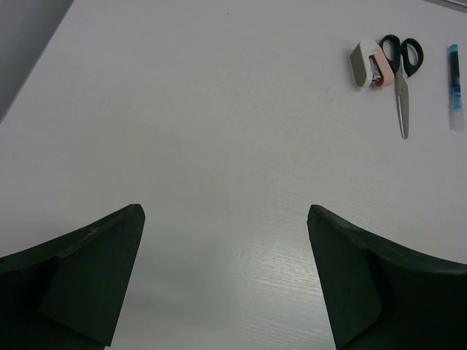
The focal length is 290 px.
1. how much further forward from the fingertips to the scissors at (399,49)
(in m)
0.310m
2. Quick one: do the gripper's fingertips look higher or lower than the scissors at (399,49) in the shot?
lower
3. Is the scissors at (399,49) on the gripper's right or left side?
right
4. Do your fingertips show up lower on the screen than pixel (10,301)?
no
